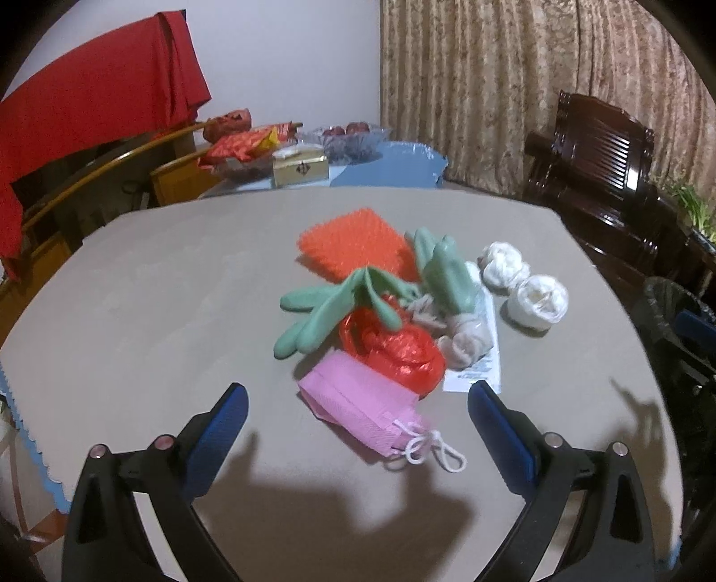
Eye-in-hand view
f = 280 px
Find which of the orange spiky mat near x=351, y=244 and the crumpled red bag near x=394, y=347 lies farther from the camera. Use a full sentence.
Of the orange spiky mat near x=351, y=244 and the crumpled red bag near x=394, y=347, the one sitting further away is the orange spiky mat.
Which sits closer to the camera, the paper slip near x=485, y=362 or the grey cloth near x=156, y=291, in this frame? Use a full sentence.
Comparing the paper slip near x=485, y=362 and the grey cloth near x=156, y=291, the smaller distance from the camera belongs to the paper slip.
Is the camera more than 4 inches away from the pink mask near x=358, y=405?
Yes.
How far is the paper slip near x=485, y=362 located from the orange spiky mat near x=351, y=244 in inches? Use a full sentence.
The vector from the paper slip near x=485, y=362 to the orange spiky mat near x=351, y=244 has a length of 7.2 inches.
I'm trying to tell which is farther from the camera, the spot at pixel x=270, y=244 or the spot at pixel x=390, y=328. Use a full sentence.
In terms of distance to the camera, between the spot at pixel x=270, y=244 and the spot at pixel x=390, y=328 the larger belongs to the spot at pixel x=270, y=244.
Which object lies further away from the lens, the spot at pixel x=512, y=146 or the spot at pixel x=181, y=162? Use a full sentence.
Of the spot at pixel x=512, y=146 and the spot at pixel x=181, y=162, the one with the larger depth is the spot at pixel x=512, y=146.
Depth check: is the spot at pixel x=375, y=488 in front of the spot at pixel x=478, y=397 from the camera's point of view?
No.
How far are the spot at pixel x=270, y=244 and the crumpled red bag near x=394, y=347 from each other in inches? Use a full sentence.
The crumpled red bag near x=394, y=347 lies at a distance from the spot at pixel x=270, y=244 of about 10.1 inches.
